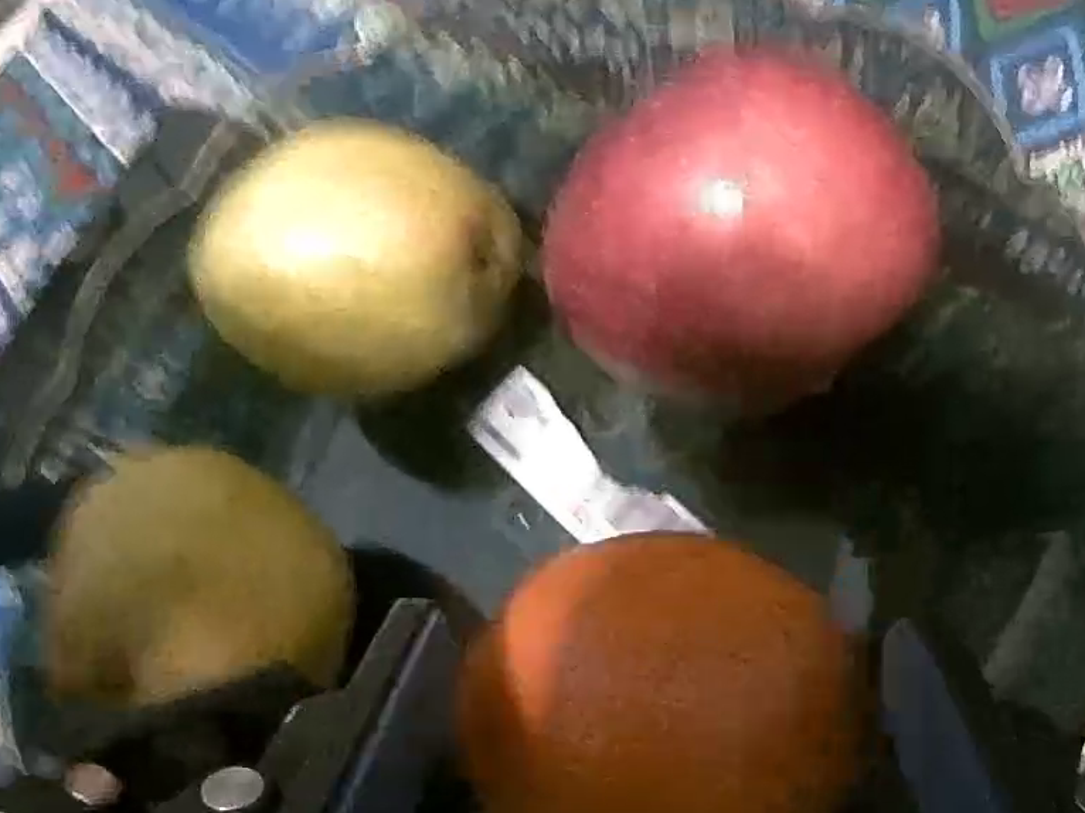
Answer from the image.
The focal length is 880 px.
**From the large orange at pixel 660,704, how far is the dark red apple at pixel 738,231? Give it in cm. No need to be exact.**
7 cm.

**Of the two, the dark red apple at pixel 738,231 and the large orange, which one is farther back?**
The dark red apple.

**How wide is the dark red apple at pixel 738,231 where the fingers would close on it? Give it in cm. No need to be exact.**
6 cm.

